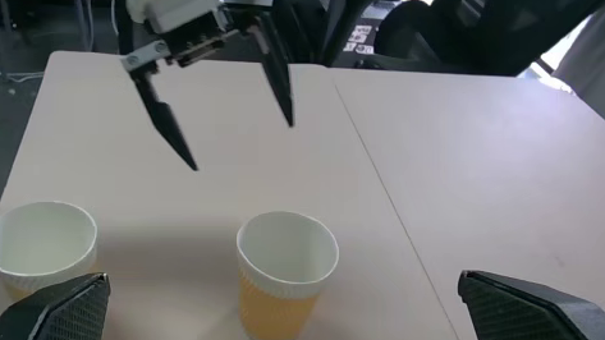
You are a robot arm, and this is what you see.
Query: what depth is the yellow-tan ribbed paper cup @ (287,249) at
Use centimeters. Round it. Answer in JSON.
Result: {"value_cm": 39}
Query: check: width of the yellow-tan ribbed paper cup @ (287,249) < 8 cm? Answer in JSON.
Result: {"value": true}
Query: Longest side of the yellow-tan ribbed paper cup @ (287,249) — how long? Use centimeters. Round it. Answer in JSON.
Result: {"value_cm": 10}
